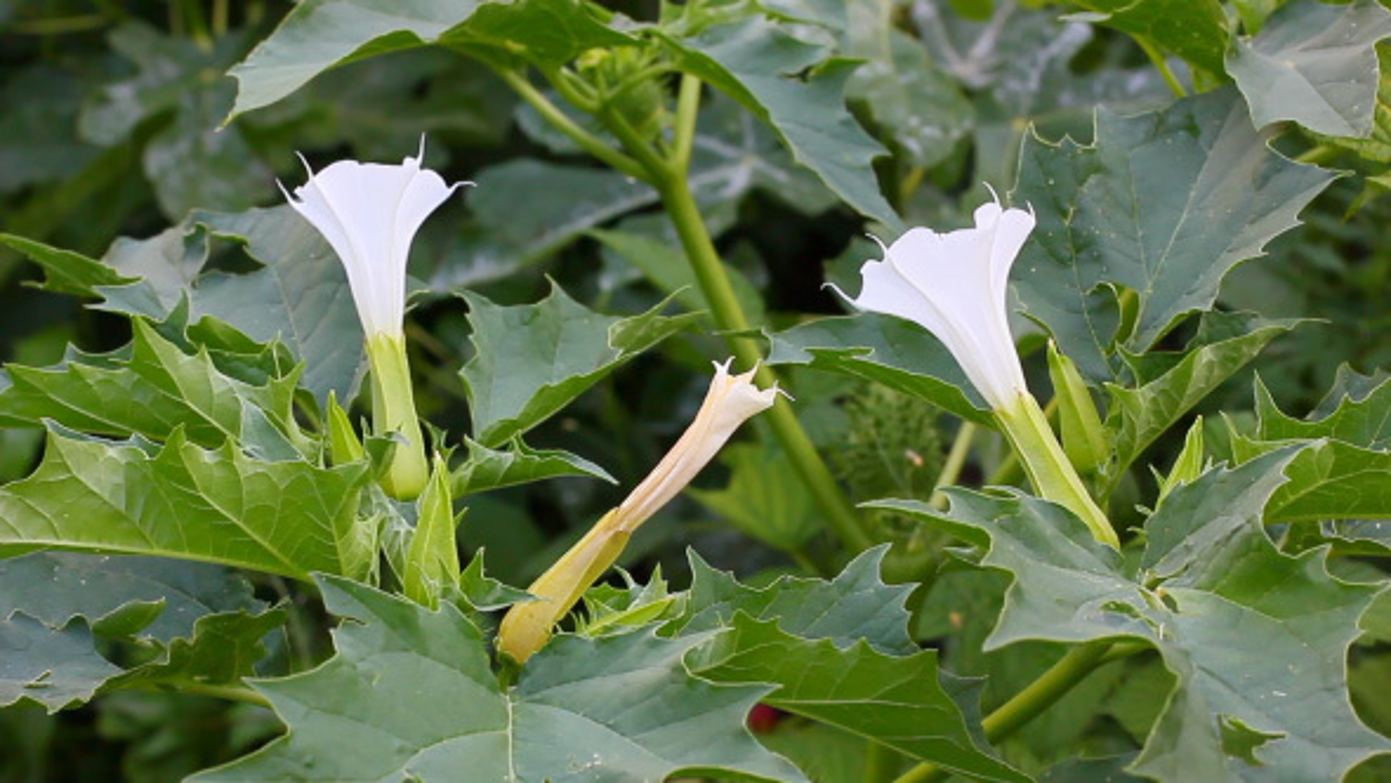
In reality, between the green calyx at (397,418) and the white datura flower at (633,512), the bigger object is the white datura flower.
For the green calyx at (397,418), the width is 1.1 cm.
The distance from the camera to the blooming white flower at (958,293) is 62.0 cm.
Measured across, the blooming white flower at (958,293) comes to 4.6 cm.
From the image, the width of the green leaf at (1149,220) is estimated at 7.6 cm.
